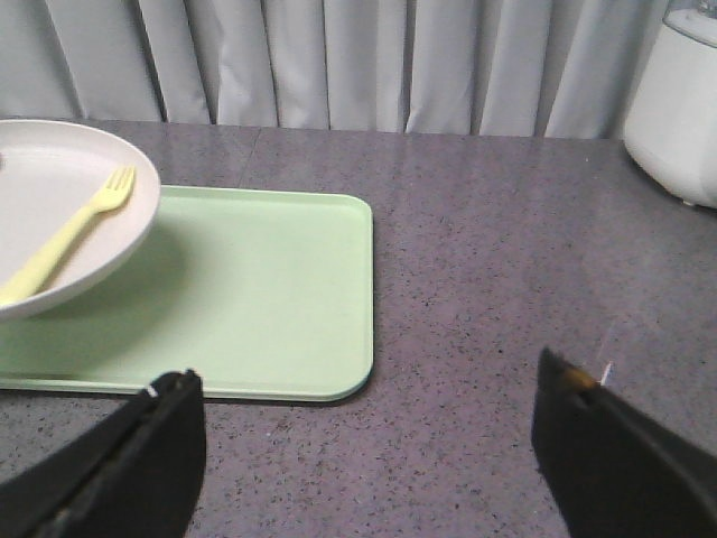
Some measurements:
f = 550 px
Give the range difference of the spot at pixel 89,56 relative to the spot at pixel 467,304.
9.2 inches
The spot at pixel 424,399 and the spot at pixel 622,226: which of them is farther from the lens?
The spot at pixel 622,226
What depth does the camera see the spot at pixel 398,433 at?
13.5 inches
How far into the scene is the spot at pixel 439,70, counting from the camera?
27.0 inches
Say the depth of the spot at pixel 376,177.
24.8 inches
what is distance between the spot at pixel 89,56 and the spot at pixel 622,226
25.4 inches
